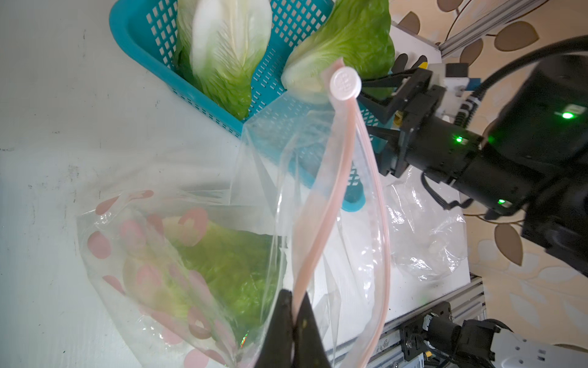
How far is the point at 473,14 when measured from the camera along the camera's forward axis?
607mm

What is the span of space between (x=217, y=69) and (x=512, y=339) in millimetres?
626

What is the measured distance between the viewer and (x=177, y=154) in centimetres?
29.2

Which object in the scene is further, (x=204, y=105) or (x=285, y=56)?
(x=285, y=56)

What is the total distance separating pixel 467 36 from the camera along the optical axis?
2.170ft

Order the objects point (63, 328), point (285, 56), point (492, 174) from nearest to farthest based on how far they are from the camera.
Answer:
point (492, 174), point (63, 328), point (285, 56)

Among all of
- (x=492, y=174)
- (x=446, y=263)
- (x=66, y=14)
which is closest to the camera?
(x=492, y=174)

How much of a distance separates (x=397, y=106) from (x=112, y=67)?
360 mm

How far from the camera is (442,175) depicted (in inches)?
9.17

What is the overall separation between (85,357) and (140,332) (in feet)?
0.177

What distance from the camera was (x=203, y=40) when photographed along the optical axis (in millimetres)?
213

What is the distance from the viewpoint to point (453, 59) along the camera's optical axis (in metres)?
0.721

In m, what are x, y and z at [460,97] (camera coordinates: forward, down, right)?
(0.243, -0.095, 0.197)

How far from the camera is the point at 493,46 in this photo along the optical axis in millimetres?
629

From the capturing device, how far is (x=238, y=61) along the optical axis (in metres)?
0.234

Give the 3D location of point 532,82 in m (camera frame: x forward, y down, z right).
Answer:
(0.165, -0.076, 0.192)

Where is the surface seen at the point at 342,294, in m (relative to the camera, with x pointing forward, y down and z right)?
(0.397, 0.199, 0.093)

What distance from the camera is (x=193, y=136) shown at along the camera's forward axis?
11.99 inches

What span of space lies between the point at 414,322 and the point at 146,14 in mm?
681

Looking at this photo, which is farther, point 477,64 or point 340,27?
point 477,64

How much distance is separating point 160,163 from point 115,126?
0.217 feet

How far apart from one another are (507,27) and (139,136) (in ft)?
3.182

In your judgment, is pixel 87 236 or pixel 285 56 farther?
pixel 285 56
